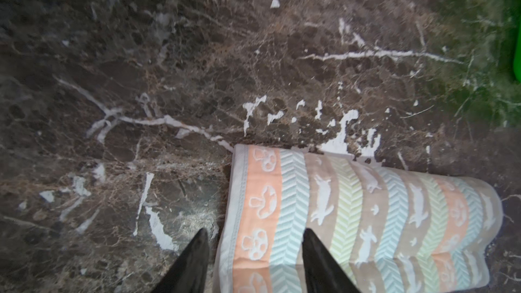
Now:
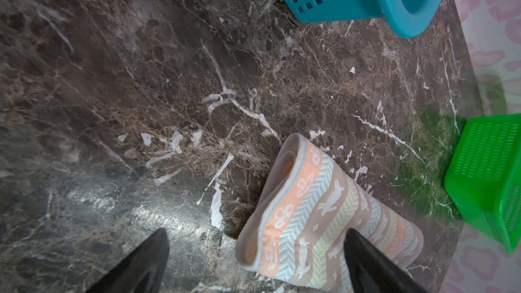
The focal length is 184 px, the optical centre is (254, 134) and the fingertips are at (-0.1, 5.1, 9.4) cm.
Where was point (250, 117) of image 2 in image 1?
[153, 126]
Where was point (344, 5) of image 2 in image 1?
out of view
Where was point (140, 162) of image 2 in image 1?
[53, 219]
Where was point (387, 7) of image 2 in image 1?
out of view
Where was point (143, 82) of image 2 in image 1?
[15, 146]
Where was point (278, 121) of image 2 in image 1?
[192, 114]
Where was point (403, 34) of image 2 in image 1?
out of view
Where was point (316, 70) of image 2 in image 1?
[218, 32]
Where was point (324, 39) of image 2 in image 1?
out of view
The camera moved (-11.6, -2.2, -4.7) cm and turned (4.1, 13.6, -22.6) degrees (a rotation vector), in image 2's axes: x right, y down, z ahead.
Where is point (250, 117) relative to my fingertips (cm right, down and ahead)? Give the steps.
In image 1: (153, 126)
Lens distortion: small
Without the rotation = (153, 126) rotated by (-4.1, -13.6, 22.6) degrees = (100, 85)
Disparity in x = 100 - 250 = -150 px
Pixels from centre = 100 - 254 = -154 px
Depth = (focal length * move right - pixels from centre * move ahead) / disparity = (184 * (-11.6) - (-154) * (-4.7)) / (-150) = (-2134.4 - 723.8) / (-150) = -2858.2 / (-150) = 19.1 cm
Right of the camera: about -0.4 cm
Down from the camera: about -1.6 cm
Offset = (right, down, depth) - fingertips = (-0.4, -1.6, 19.1) - (-0.1, 5.1, 9.4) = (-0.3, -6.7, 9.7) cm
Between the fingers? no
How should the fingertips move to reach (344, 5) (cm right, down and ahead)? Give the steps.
In image 1: out of view, so can't triangulate
Estimated depth: about 13.9 cm
Right of the camera: about 6.9 cm
Down from the camera: about -9.2 cm
Offset = (right, down, depth) - fingertips = (6.9, -9.2, 13.9) - (-0.1, 5.1, 9.4) = (7.0, -14.3, 4.5) cm
Between the fingers? no
